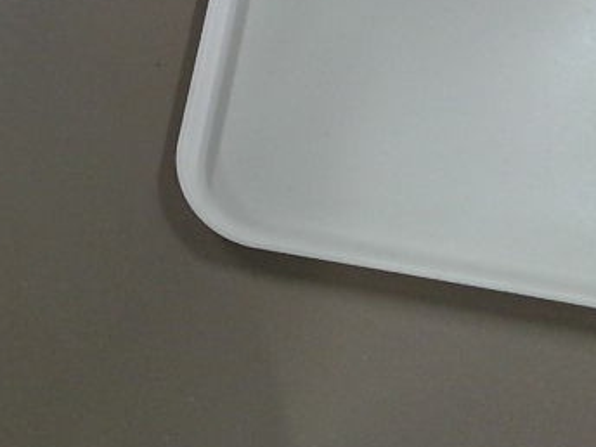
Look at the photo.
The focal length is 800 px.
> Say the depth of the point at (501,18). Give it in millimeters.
331 millimeters or so.
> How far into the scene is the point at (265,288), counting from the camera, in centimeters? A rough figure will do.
30 centimeters, roughly.
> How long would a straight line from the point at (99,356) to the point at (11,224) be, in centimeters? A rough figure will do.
It comes to 6 centimeters.
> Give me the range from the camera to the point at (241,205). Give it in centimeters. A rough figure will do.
Maybe 30 centimeters.
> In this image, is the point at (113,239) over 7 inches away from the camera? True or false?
True.
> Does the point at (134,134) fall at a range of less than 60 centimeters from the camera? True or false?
True.
